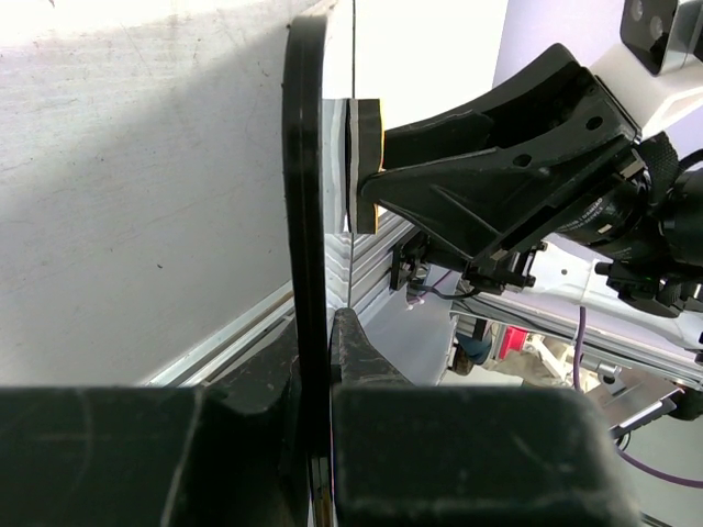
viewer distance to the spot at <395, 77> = 40.1 cm
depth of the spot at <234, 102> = 24.3 cm
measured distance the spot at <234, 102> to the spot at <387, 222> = 27.3 cm
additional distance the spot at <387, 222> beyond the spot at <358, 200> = 26.0 cm
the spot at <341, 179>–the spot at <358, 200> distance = 1.4 cm
